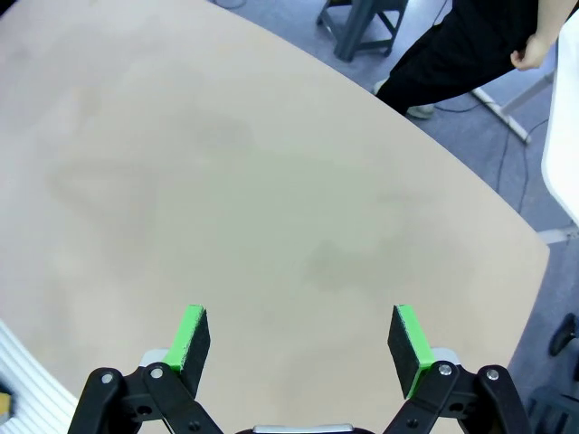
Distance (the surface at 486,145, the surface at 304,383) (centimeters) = 159
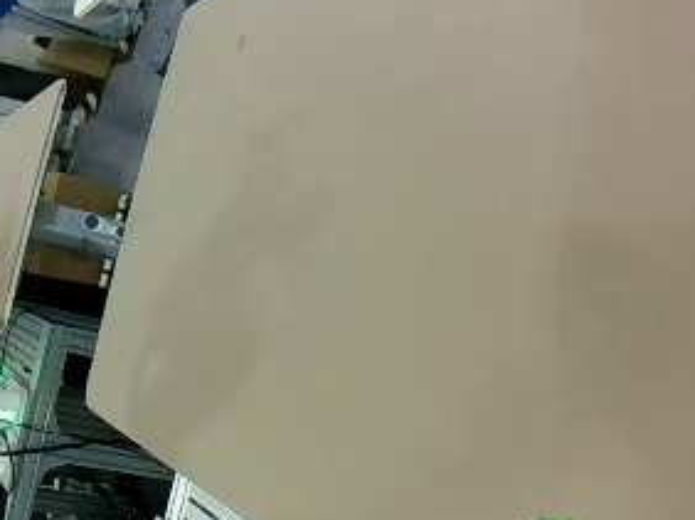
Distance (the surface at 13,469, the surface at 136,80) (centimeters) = 290
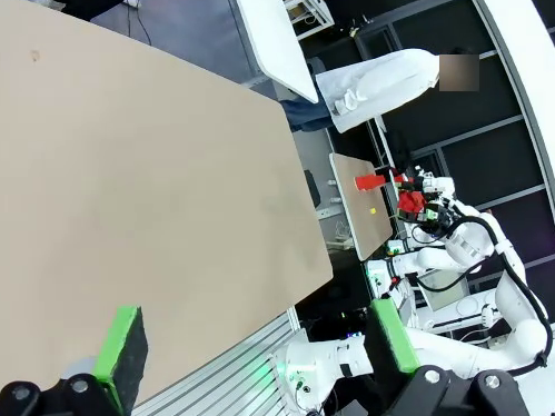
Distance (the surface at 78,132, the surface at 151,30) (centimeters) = 205
